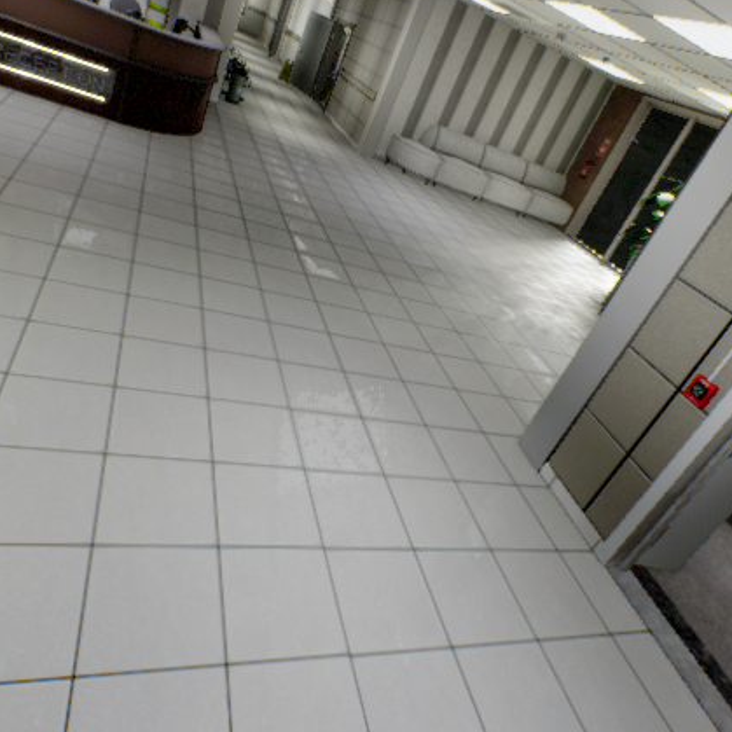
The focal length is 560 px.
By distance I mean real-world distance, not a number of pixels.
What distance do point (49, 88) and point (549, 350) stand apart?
6497mm

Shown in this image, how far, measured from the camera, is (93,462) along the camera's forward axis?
2634 millimetres

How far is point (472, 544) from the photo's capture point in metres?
3.17

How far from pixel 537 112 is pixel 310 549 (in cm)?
1173

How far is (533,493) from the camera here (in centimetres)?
379

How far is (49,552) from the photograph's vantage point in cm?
223

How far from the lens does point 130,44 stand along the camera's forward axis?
6255 mm

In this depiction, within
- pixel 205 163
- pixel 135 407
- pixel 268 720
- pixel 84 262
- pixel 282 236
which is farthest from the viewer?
pixel 205 163

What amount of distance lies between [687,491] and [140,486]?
287cm

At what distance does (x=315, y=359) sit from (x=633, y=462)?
217 cm

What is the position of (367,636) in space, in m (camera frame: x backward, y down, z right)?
(-2.48, 1.12, 0.01)

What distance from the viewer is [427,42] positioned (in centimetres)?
1021

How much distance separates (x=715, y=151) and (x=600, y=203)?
32.2 ft

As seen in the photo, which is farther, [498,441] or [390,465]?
[498,441]

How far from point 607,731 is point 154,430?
8.17 ft

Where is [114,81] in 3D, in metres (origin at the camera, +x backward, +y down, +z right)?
(-6.44, -3.43, -3.01)

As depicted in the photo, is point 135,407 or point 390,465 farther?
point 390,465

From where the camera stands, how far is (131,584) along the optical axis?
226cm

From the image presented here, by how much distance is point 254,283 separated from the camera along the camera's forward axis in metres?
4.67

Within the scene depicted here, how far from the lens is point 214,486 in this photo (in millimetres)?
2794

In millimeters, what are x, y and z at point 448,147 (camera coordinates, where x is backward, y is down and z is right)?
(-11354, -4629, 1734)

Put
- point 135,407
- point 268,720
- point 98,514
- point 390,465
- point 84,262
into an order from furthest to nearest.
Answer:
point 84,262, point 390,465, point 135,407, point 98,514, point 268,720

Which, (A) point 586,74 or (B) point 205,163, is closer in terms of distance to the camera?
(B) point 205,163
